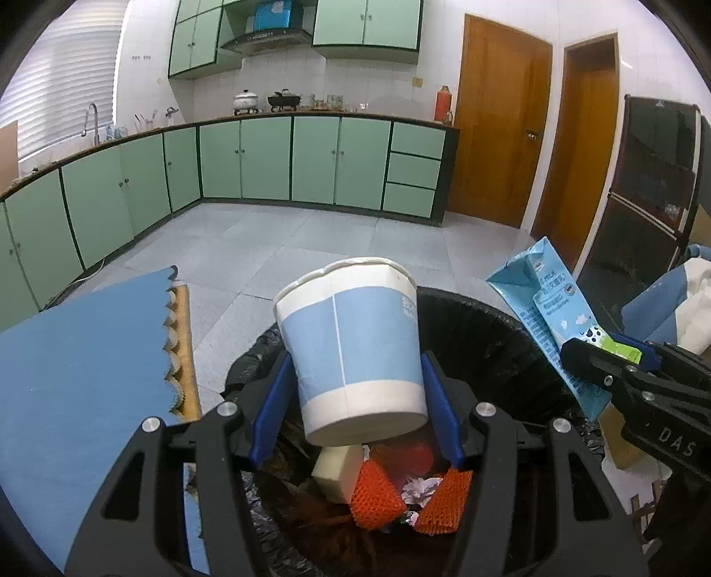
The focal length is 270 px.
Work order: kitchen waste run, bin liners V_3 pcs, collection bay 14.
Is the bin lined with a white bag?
No, the liner is black.
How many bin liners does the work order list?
The work order lists V_3 pcs of bin liners.
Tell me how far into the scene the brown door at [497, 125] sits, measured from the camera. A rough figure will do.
Depth: 6 ft.
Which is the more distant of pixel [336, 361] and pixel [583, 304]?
Probably pixel [583, 304].
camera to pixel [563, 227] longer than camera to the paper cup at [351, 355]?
Yes.
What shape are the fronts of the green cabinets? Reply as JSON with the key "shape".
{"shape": "rectangular"}
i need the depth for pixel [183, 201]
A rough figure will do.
Pixel [183, 201] sits about 6 ft away.
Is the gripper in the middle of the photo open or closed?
It is closed on a cup, which keeps its fingers apart.
